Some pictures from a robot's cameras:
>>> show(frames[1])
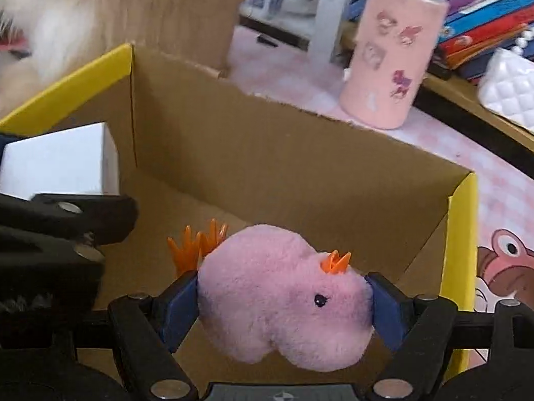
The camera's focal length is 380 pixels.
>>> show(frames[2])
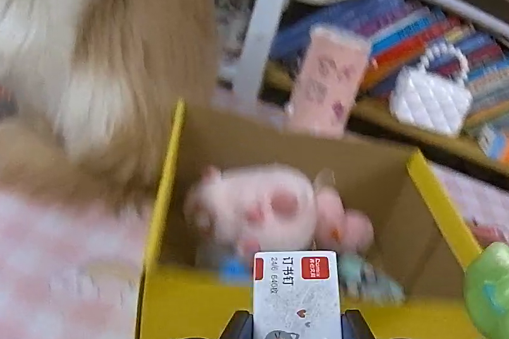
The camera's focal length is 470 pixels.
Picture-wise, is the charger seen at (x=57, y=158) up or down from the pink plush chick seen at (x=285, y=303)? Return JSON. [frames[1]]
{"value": "up"}
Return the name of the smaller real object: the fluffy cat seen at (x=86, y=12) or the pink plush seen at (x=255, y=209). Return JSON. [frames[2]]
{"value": "pink plush"}
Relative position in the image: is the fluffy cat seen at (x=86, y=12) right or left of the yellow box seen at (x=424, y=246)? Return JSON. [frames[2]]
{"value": "left"}
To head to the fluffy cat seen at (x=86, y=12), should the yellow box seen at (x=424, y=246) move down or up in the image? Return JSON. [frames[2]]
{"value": "up"}
